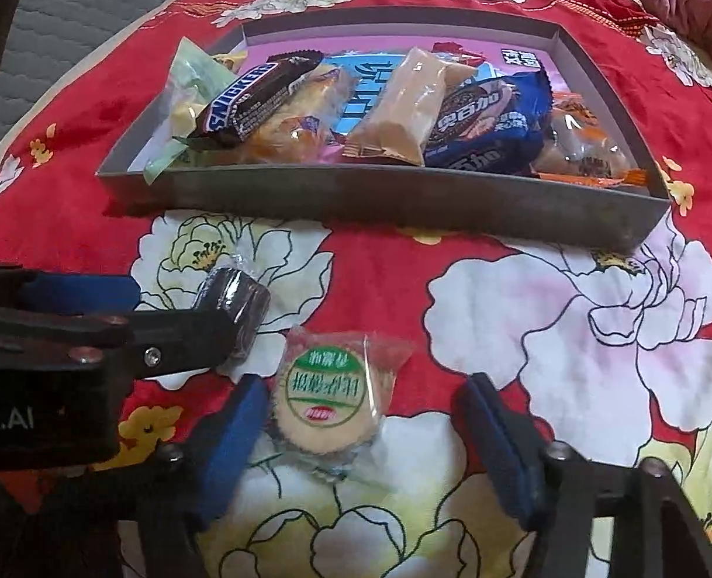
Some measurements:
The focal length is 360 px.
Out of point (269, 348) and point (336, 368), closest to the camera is point (336, 368).
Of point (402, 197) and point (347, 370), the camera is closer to point (347, 370).
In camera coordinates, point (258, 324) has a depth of 138 millimeters.
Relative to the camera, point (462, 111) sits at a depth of 142 millimeters.
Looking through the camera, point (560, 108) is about 138 millimeters away.
